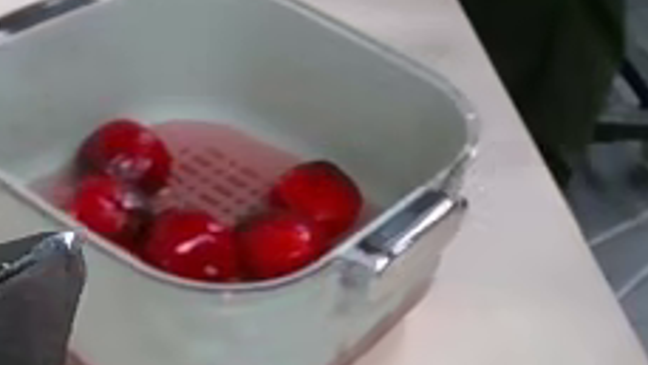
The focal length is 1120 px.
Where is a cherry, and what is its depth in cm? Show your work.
Position in the image: (123, 151)
Opposite edges: (85, 138), (171, 166)
Size in pixels = √((171 - 85)² + (166 - 138)²) = 90 px
Physical size ≈ 3.2 cm
Distance from the camera = focal length × physical size / size in pixels = 1120 × 3.2 / 90 = 39.8 cm
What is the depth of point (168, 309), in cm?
29.3
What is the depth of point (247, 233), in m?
0.373
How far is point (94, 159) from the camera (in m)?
0.393
